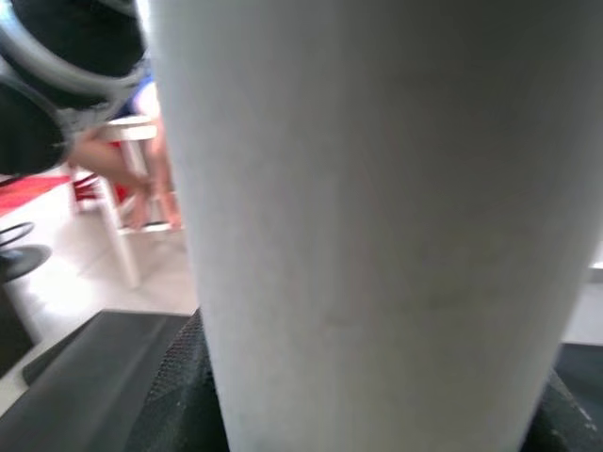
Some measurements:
i need the depth for the white leg seen at column 376, row 216
I need it in cm.
~4.6 cm
What depth would a depth sensor at the camera report for the point at column 24, row 405? I need it in cm.
~26.6 cm
The point at column 282, row 383 and the point at column 91, row 75: which one is nearer to the camera?
the point at column 282, row 383
Say the depth of the point at column 358, row 190. I need it in cm.
~4.5 cm
Using depth, how far is the point at column 246, row 234 from the white leg seen at column 376, row 216? I need it in cm.
~1.8 cm
The point at column 206, row 157 is how far from the camera? I need it in cm.
~4.9 cm
If you measured straight from the point at column 206, row 157 to the point at column 293, row 153 with a ruler, what would you get? I need it in cm.
~1.2 cm
